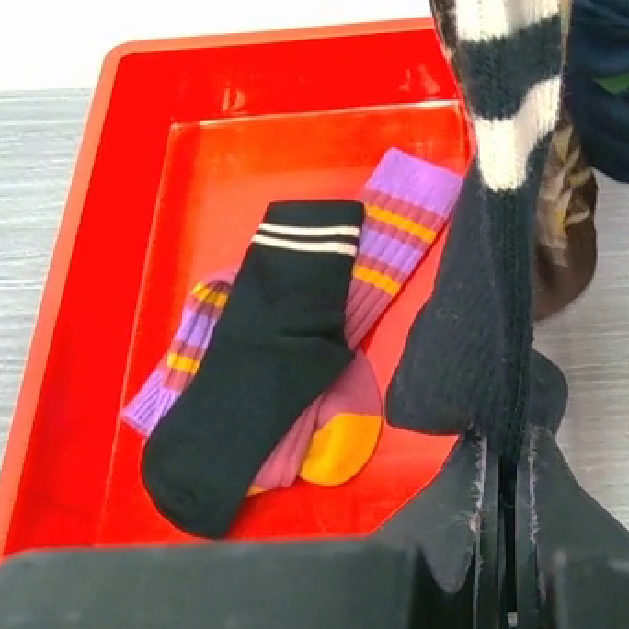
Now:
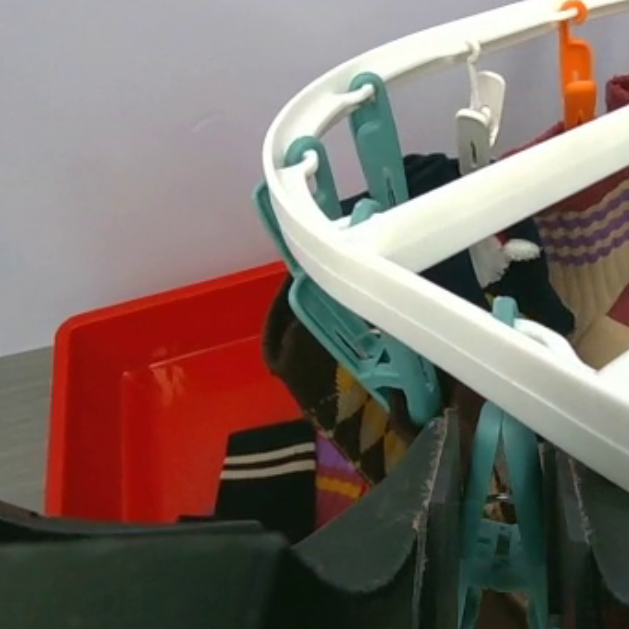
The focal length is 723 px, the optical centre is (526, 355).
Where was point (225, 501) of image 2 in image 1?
[251, 264]
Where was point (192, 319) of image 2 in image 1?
[253, 74]
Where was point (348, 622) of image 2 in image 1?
on the gripper
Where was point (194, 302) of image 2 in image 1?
[257, 52]
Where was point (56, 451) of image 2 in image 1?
[84, 173]
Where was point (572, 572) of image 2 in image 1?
on the gripper
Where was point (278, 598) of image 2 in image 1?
on the gripper
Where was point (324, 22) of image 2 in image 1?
out of view
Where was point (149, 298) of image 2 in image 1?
[211, 39]
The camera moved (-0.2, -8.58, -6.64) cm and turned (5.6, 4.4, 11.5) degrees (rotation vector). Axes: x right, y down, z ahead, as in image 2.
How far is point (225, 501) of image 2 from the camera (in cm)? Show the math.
In image 1: (251, 264)
Lens distortion: small
Corrected for the turn = (251, 264) rotated by (-5.6, -4.4, -11.5) degrees = (181, 397)
Shift in y = 397 - 501 = -104 px
Pixels from centre = 397 - 355 = 42 px
Depth = (focal length * move down - pixels from centre * move ahead) / shift = (723 * (-8.58) - 42 * (-6.64)) / (-104) = (-6203.34 - (-278.88)) / (-104) = -5924.46 / (-104) = 57.0 cm
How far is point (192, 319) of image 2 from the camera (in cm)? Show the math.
In image 1: (253, 74)
Lens distortion: small
Corrected for the turn = (253, 74) rotated by (-5.6, -4.4, -11.5) degrees = (152, 209)
Shift in y = 209 - 319 = -110 px
Pixels from centre = 209 - 355 = -146 px
Depth = (focal length * move down - pixels from centre * move ahead) / shift = (723 * (-8.58) - (-146) * (-6.64)) / (-110) = (-6203.34 - 969.44) / (-110) = -7172.78 / (-110) = 65.2 cm
